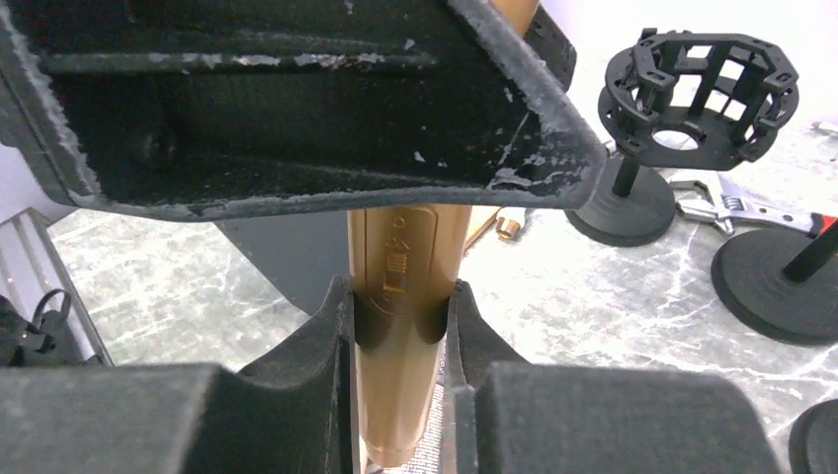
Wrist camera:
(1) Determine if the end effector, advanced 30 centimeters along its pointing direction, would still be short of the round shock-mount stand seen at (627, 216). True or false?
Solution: false
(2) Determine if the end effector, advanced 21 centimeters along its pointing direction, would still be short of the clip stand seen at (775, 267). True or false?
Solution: false
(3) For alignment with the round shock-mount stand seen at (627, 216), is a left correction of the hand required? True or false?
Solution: false
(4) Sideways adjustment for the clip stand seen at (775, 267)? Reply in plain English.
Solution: Taken left-right from the claw, the clip stand seen at (775, 267) is located 30.8 centimeters right.
